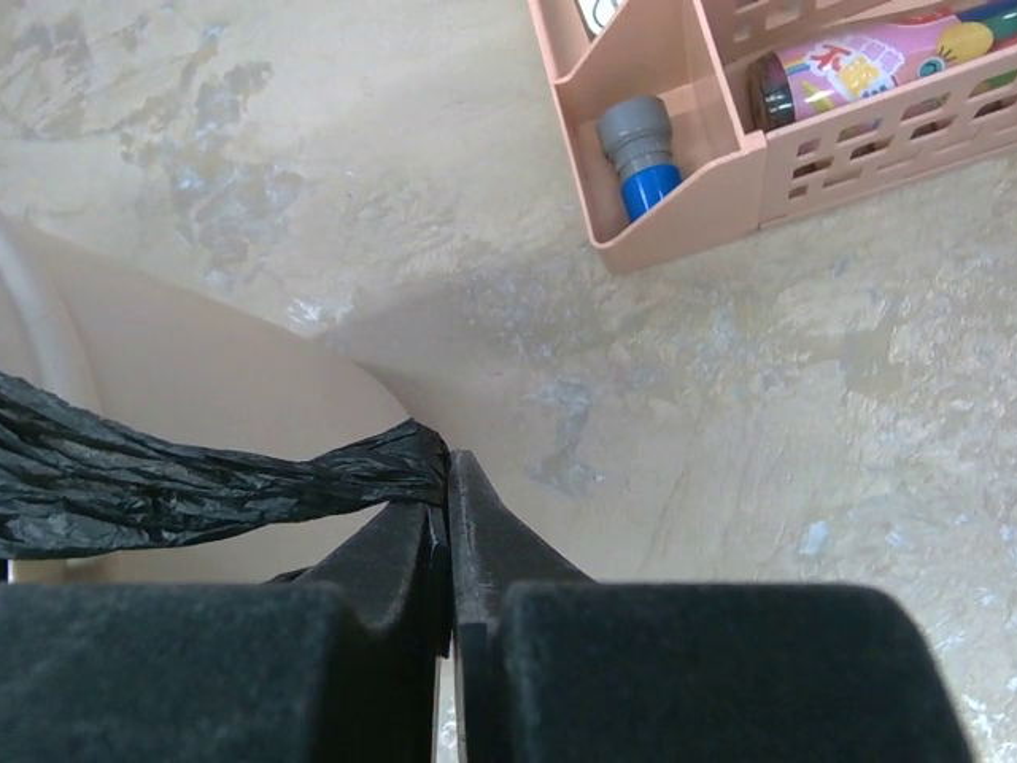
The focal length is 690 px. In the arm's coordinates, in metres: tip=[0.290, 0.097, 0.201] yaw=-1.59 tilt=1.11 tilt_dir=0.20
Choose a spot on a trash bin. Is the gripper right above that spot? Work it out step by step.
Trash bin: pixel (124, 342)
Where the gripper would land: (445, 463)
Offset right in the image ~ -0.077 m
Offset up in the image ~ 0.031 m
Image right, in the arm's axes = (cos(yaw), sin(yaw)) = (cos(-1.59), sin(-1.59)) = (-0.019, -1.000)
Image up, in the arm's axes = (-sin(yaw), cos(yaw)) = (1.000, -0.019)
Move = offset right * image right + offset up * image up = -0.077 * (-0.019, -1.000) + 0.031 * (1.000, -0.019) = (0.032, 0.076) m
Target = tip + move = (0.290, 0.097) + (0.032, 0.076) = (0.322, 0.173) m
Length of the move = sqrt(0.032**2 + 0.076**2) = 0.082 m
Lined up (within 0.02 m)? 0.082 >= 0.02, so no
